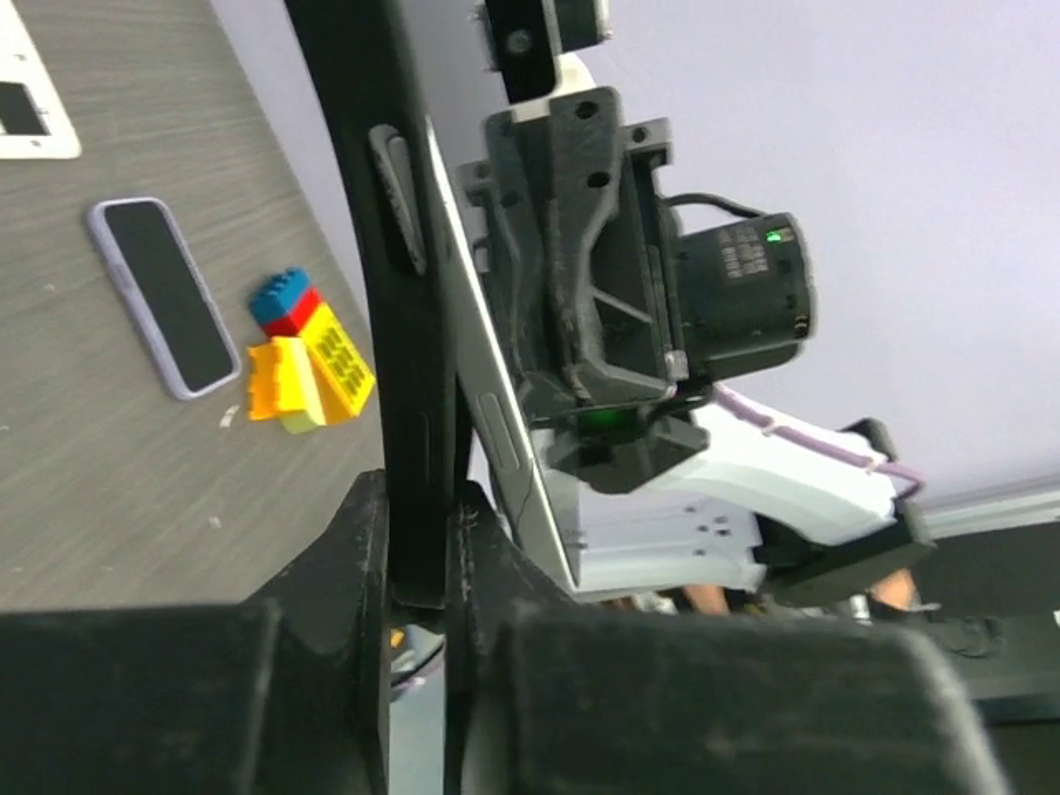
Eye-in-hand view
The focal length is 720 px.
(1) What would a ruler say the phone seen at (x=136, y=236) is, lengthwise?
Solution: About 15.3 cm.
(2) From where this photo was taken, how far away is the phone seen at (x=136, y=236)?
Solution: Close to 51.9 cm.
